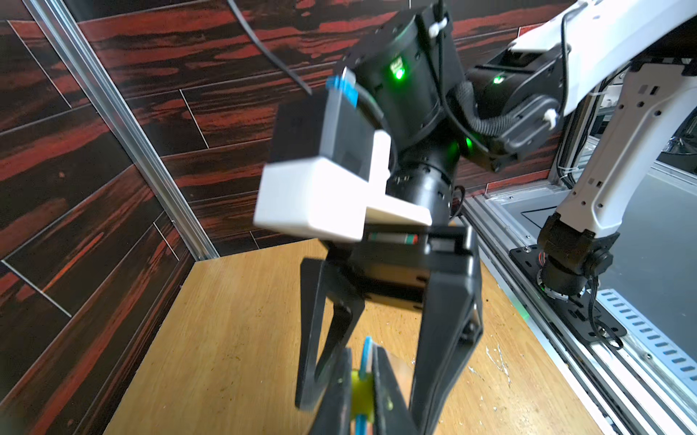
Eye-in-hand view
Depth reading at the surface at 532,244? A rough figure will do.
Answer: The distance between the camera and the surface at 532,244 comes out to 53 centimeters.
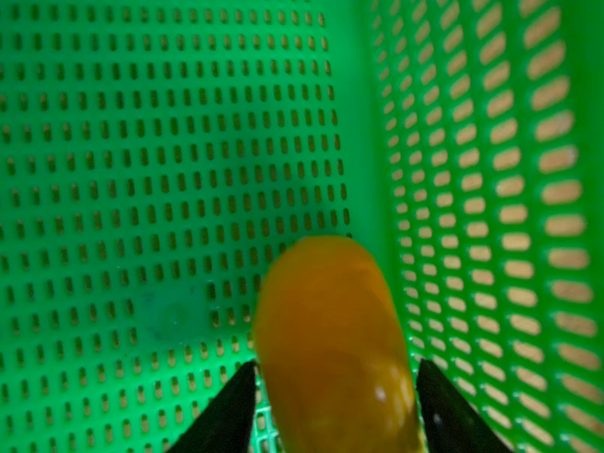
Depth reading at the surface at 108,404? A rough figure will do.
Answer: The distance between the camera and the surface at 108,404 comes out to 12 centimeters.
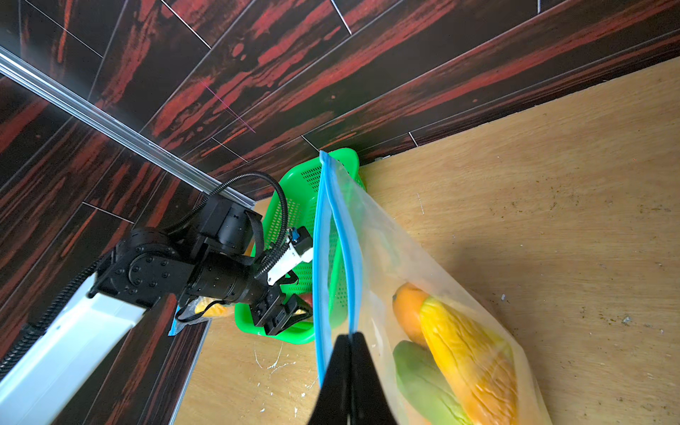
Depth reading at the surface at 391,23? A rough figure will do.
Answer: The distance between the camera and the surface at 391,23 comes out to 35 centimeters.
